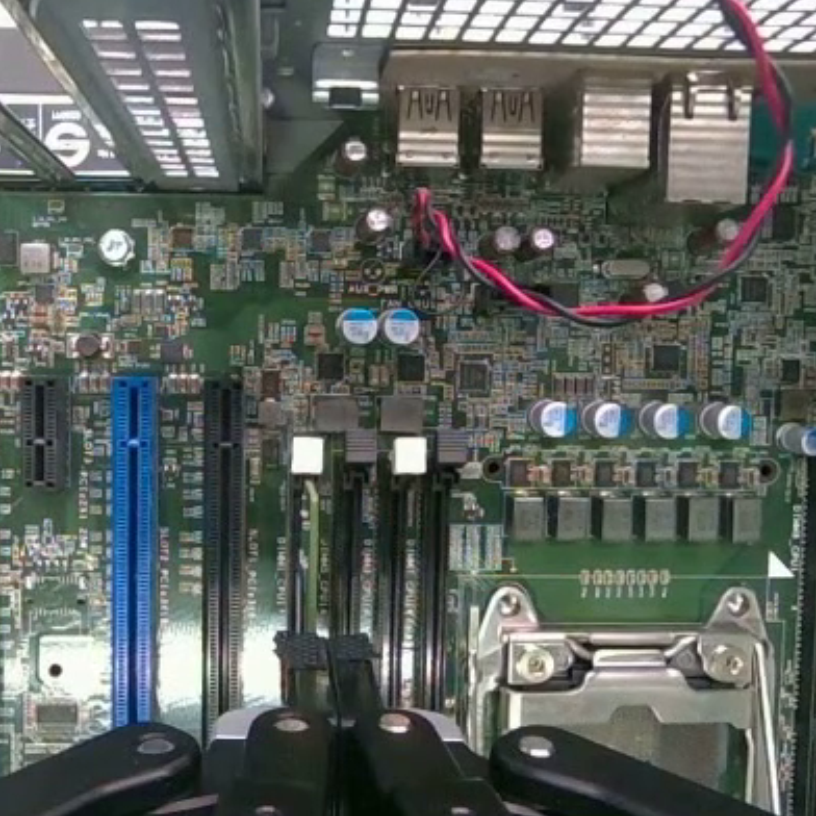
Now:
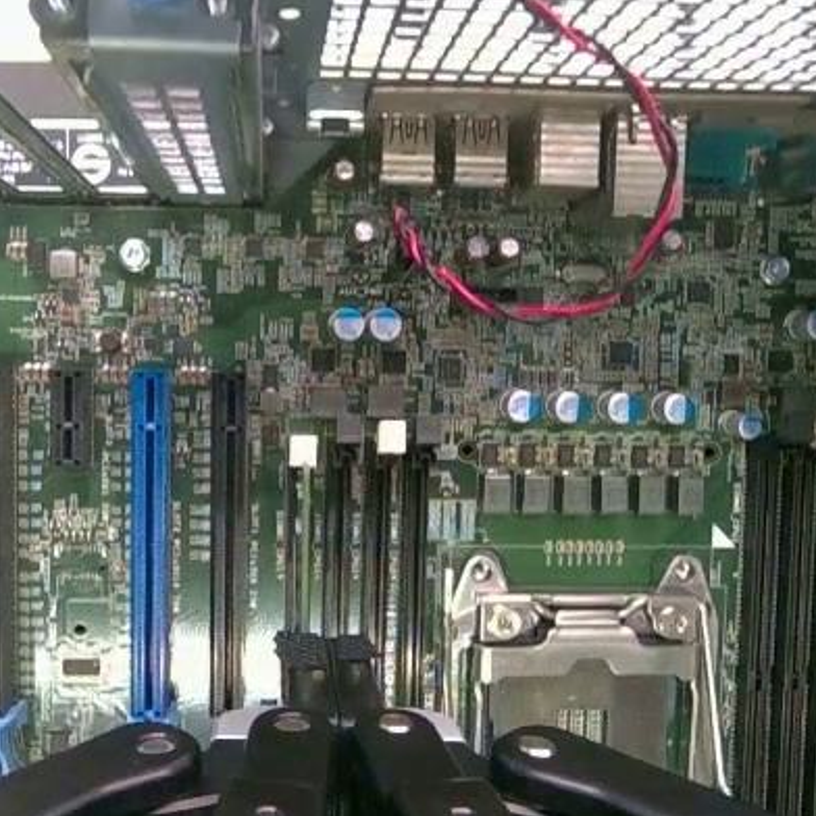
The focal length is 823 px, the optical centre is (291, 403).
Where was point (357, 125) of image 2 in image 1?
[370, 96]
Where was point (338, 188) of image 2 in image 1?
[347, 172]
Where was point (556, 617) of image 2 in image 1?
[594, 657]
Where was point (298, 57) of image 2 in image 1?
[303, 13]
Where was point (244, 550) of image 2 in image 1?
[241, 582]
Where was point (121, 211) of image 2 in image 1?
[102, 197]
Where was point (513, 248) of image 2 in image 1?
[547, 240]
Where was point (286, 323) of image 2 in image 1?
[288, 325]
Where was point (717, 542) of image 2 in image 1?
[774, 571]
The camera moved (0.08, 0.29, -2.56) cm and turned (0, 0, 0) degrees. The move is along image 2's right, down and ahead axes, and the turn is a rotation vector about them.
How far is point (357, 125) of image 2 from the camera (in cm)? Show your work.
Same point in image 1: (370, 96)
Lens distortion: small
Without the rotation = (370, 96) rotated by (0, 0, 0) degrees = (370, 96)
Disparity in y = 96 − 125 = -29 px
Pixels from centre = 96 − 403 = -307 px
Depth = (focal length × move down − pixels from centre × move ahead) ÷ disparity = (823 × 0.29 − (-307) × (-2.56)) ÷ (-29) = (238.67 − 785.92) ÷ (-29) = -547.25 ÷ (-29) = 18.9 cm
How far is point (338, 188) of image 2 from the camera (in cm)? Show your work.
Same point in image 1: (347, 172)
Lens distortion: small
Without the rotation = (347, 172) rotated by (0, 0, 0) degrees = (347, 172)
Disparity in y = 172 − 188 = -16 px
Pixels from centre = 172 − 403 = -231 px
Depth = (focal length × move down − pixels from centre × move ahead) ÷ disparity = (823 × 0.29 − (-231) × (-2.56)) ÷ (-16) = (238.67 − 591.36) ÷ (-16) = -352.69 ÷ (-16) = 22.0 cm
